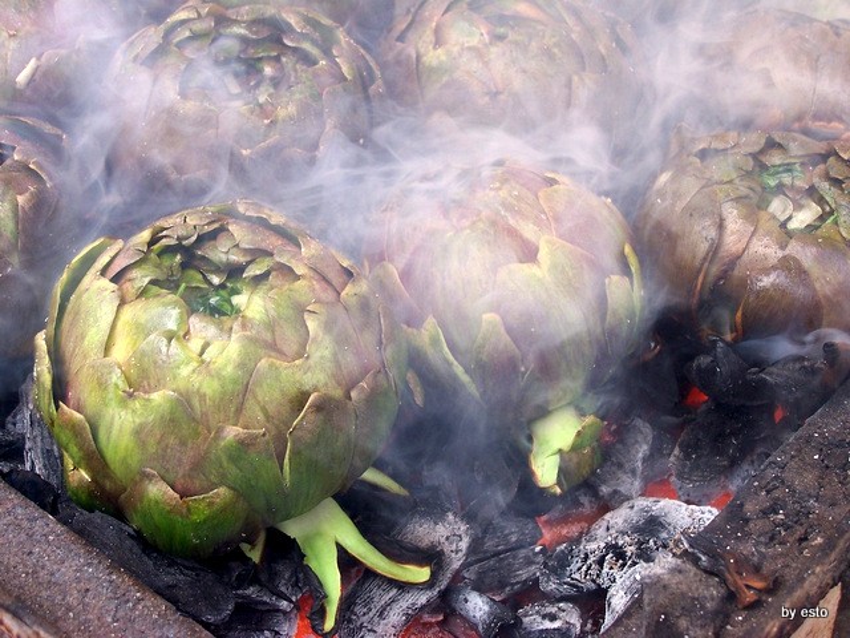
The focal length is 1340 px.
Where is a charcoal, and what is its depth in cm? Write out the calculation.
Position in the image: (619, 544)
Opposite edges: (541, 585), (713, 508)
Size in pixels = √((713 - 541)² + (585 - 508)²) = 188 px
Physical size ≈ 5.6 cm
Depth = focal length × physical size / size in pixels = 1340 × 5.6 / 188 = 39.9 cm
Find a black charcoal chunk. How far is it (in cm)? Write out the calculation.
Position in the image: (154, 566)
Opposite edges: (60, 507), (230, 613)
Size in pixels = √((230 - 60)² + (613 - 507)²) = 200 px
Physical size ≈ 5.5 cm
Depth = focal length × physical size / size in pixels = 1340 × 5.5 / 200 = 36.9 cm
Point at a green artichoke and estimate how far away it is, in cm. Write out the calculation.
Position in the image: (222, 386)
Opposite edges: (71, 266), (425, 569)
Size in pixels = √((425 - 71)² + (569 - 266)²) = 466 px
Physical size ≈ 12.3 cm
Depth = focal length × physical size / size in pixels = 1340 × 12.3 / 466 = 35.4 cm
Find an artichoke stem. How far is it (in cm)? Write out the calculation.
Position in the image: (324, 552)
Opposite edges: (283, 521), (420, 582)
Size in pixels = √((420 - 283)² + (582 - 521)²) = 150 px
Physical size ≈ 4.3 cm
Depth = focal length × physical size / size in pixels = 1340 × 4.3 / 150 = 38.4 cm
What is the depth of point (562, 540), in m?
0.405
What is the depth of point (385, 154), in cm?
44.3
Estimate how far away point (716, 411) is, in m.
0.429
